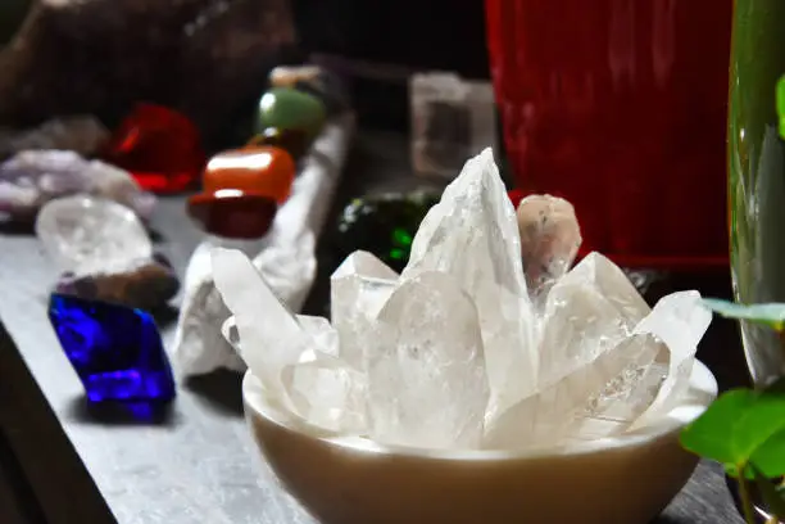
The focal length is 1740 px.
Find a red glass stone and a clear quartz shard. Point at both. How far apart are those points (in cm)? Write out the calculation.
Red glass stone: at (158, 149), depth ≈ 72.5 cm
Clear quartz shard: at (484, 271), depth ≈ 38.1 cm
Difference across the image ≈ 12.7 cm
Depth difference = 72.5 - 38.1 = 34.4 cm
Distance = sqrt(difference across the image^2 + depth difference^2) = sqrt(12.7^2 + 34.4^2) = 36.7 cm
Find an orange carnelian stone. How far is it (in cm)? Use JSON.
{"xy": [243, 192], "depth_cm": 57.8}
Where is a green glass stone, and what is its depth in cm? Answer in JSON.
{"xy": [384, 225], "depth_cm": 55.0}
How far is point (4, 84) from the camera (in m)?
0.762
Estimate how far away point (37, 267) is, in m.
0.592
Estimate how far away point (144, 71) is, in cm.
80.0
